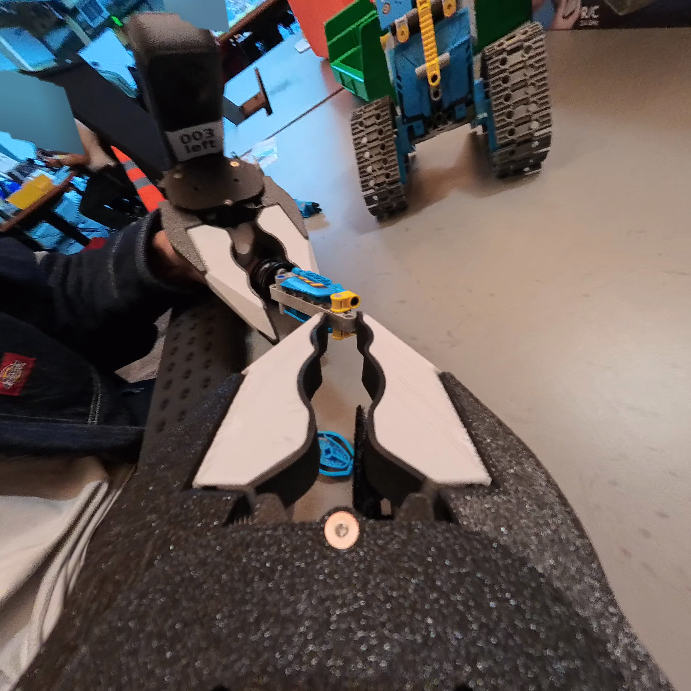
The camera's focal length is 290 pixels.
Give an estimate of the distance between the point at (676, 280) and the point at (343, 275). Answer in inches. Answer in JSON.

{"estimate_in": 9}

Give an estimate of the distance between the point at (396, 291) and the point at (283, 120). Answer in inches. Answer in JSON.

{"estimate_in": 26}

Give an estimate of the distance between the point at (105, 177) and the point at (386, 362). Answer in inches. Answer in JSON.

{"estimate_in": 141}

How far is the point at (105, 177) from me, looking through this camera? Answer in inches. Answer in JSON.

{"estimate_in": 101}

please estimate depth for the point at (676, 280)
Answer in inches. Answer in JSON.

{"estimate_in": 6}

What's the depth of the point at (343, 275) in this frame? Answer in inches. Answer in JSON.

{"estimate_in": 11}

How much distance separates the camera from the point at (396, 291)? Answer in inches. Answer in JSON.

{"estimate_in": 10}

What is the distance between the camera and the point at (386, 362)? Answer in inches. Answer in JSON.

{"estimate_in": 4}

